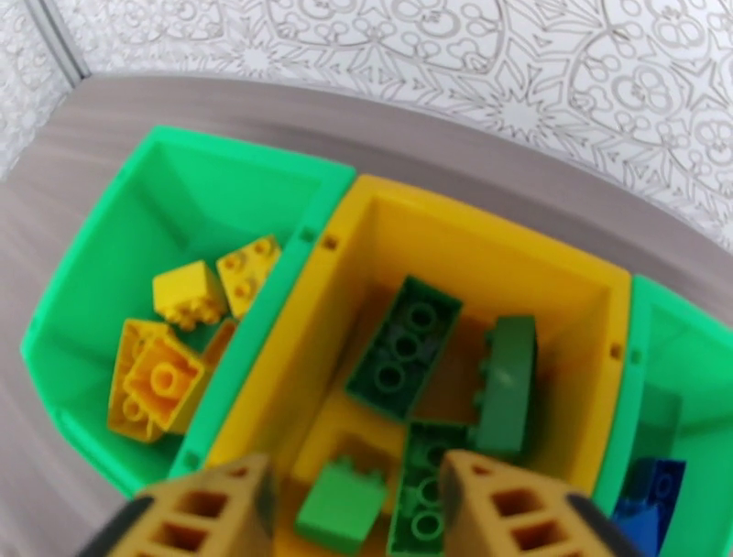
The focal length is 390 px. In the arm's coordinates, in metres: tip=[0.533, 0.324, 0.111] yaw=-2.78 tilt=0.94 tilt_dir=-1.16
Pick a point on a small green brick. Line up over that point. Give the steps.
Small green brick: at (339, 511)
Spot straight below the gripper: (381, 465)
Error right in the image ≈ -0.018 m
Error up in the image ≈ -0.022 m
Image right, in the arm's axes = (cos(yaw), sin(yaw)) = (cos(-2.78), sin(-2.78)) = (-0.935, -0.354)
Image up, in the arm's axes = (-sin(yaw), cos(yaw)) = (0.354, -0.935)
Move = error right × image right + error up × image up = -0.018 × (-0.935, -0.354) + (-0.022) × (0.354, -0.935) = (0.009, 0.027) m
Goal = tip + move = (0.533, 0.324) + (0.009, 0.027) = (0.542, 0.351) m
Length of the move = √(0.009² + 0.027²) = 0.028 m
Lined up before the move (within 0.02 m)? 0.028 ≥ 0.02, so no
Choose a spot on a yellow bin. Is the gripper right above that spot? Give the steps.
Yellow bin: at (390, 231)
Spot straight below the gripper: (381, 465)
Error right in the image ≈ 0.008 m
Error up in the image ≈ 0.093 m
Image right, in the arm's axes = (cos(yaw), sin(yaw)) = (cos(-2.78), sin(-2.78)) = (-0.935, -0.354)
Image up, in the arm's axes = (-sin(yaw), cos(yaw)) = (0.354, -0.935)
Move = error right × image right + error up × image up = 0.008 × (-0.935, -0.354) + 0.093 × (0.354, -0.935) = (0.025, -0.090) m
Goal = tip + move = (0.533, 0.324) + (0.025, -0.090) = (0.558, 0.234) m
Length of the move = √(0.025² + (-0.090)²) = 0.093 m
Lined up (within 0.02 m)? 0.093 ≥ 0.02, so no
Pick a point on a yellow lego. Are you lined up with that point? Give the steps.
Yellow lego: at (189, 299)
Spot straight below the gripper: (381, 465)
Error right in the image ≈ -0.094 m
Error up in the image ≈ 0.075 m
Image right, in the arm's axes = (cos(yaw), sin(yaw)) = (cos(-2.78), sin(-2.78)) = (-0.935, -0.354)
Image up, in the arm's axes = (-sin(yaw), cos(yaw)) = (0.354, -0.935)
Move = error right × image right + error up × image up = -0.094 × (-0.935, -0.354) + 0.075 × (0.354, -0.935) = (0.114, -0.037) m
Goal = tip + move = (0.533, 0.324) + (0.114, -0.037) = (0.647, 0.287) m
Length of the move = √(0.114² + (-0.037)²) = 0.120 m
Lined up (within 0.02 m)? 0.120 ≥ 0.02, so no
